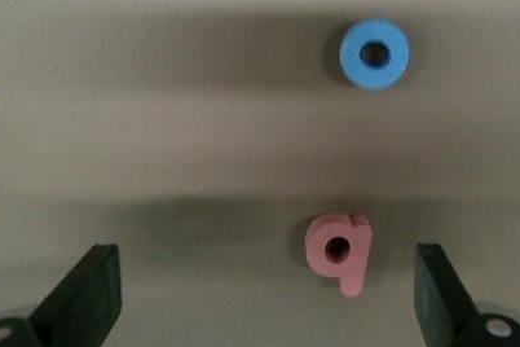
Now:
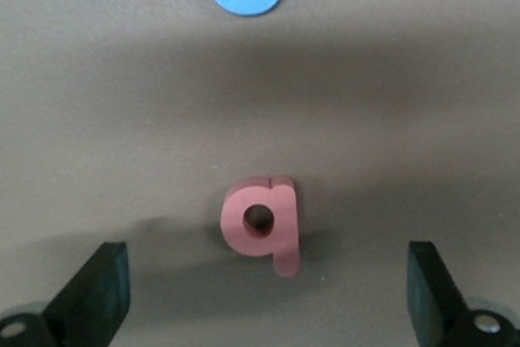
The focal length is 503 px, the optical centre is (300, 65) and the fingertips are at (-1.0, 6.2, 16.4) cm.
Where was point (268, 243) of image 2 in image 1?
[340, 268]
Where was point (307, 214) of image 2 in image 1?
[373, 249]
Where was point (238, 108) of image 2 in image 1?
[339, 158]
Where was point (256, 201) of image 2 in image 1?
[339, 234]
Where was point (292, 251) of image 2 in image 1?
[358, 278]
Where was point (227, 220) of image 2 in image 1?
[311, 245]
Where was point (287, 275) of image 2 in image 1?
[350, 295]
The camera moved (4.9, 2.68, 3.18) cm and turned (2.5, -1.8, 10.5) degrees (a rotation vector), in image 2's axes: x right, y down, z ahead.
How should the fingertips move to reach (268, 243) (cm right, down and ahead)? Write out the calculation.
Match in image 1: (340, 268)
Lens distortion: small
With the camera's turn undone = (340, 268) rotated by (-2.5, 1.8, -10.5) degrees = (396, 282)
Disparity in x = 396 - 268 = 128 px
Pixels from centre = 396 - 300 = 96 px
Depth = (focal length * move right - pixels from centre * move ahead) / disparity = (503 * 4.9 - 96 * 3.18) / 128 = (2464.7 - 305.28) / 128 = 2159.42 / 128 = 16.9 cm
Right of the camera = (x - centre x) * depth / focal length = (268 - 300) * 16.9 / 503 = -1.1 cm
Down from the camera = (y - centre y) * depth / focal length = (243 - 65) * 16.9 / 503 = 6.0 cm
From the fingertips = (right, down, depth) - fingertips = (-1.1, 6.0, 16.9) - (-1.0, 6.2, 16.4) = (-0.1, -0.2, 0.5) cm
Is that point where the fingertips would close? yes
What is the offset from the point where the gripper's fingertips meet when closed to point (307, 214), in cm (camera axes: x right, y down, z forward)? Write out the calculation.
Match in image 1: (373, 249)
Lens distortion: small
With the camera's turn undone = (373, 249) rotated by (-2.5, 1.8, -10.5) degrees = (426, 257)
Disparity in x = 426 - 307 = 119 px
Pixels from centre = 426 - 300 = 126 px
Depth = (focal length * move right - pixels from centre * move ahead) / disparity = (503 * 4.9 - 126 * 3.18) / 119 = (2464.7 - 400.68) / 119 = 2064.02 / 119 = 17.3 cm
Right of the camera = (x - centre x) * depth / focal length = (307 - 300) * 17.3 / 503 = 0.2 cm
Down from the camera = (y - centre y) * depth / focal length = (214 - 65) * 17.3 / 503 = 5.1 cm
From the fingertips = (right, down, depth) - fingertips = (0.2, 5.1, 17.3) - (-1.0, 6.2, 16.4) = (1.2, -1.1, 0.9) cm
Is that point where the fingertips would close? maybe
